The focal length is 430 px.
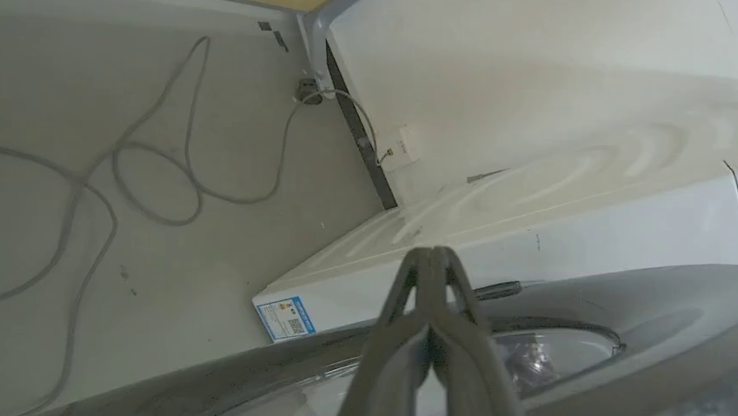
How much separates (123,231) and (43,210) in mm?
96

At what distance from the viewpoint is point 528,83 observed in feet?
3.01

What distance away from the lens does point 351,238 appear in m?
0.94

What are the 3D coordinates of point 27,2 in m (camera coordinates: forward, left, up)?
(0.663, 0.476, 0.288)

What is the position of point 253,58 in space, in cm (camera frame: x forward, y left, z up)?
(96.7, 24.3, 31.4)

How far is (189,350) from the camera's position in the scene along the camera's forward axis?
68.4 centimetres

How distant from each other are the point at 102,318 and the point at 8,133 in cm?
26.2

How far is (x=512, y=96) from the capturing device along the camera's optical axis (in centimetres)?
94.2

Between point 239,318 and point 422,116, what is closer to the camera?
point 239,318

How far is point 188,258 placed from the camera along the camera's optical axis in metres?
0.73

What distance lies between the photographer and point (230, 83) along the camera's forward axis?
903mm

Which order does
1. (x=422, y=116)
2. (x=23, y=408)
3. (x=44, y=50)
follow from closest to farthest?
1. (x=23, y=408)
2. (x=44, y=50)
3. (x=422, y=116)

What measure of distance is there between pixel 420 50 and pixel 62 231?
0.79m

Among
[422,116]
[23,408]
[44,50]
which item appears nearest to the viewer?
[23,408]

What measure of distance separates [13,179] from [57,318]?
0.18 m

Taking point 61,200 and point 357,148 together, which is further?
point 357,148

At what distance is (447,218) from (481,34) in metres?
0.47

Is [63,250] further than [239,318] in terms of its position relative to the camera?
No

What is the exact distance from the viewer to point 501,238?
56.2cm

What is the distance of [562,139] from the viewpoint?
90.3 centimetres

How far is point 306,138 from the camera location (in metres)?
1.02

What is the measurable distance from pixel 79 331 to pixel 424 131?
78.6 centimetres

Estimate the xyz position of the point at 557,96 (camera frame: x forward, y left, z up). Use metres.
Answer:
(0.890, -0.405, 0.245)
